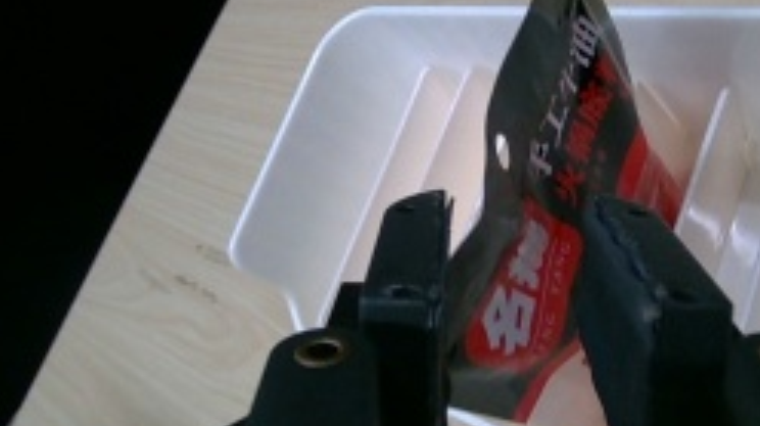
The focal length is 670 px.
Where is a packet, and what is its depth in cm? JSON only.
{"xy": [571, 154], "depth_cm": 17.3}
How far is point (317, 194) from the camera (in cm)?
29.5
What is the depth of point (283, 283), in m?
0.29
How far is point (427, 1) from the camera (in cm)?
40.9
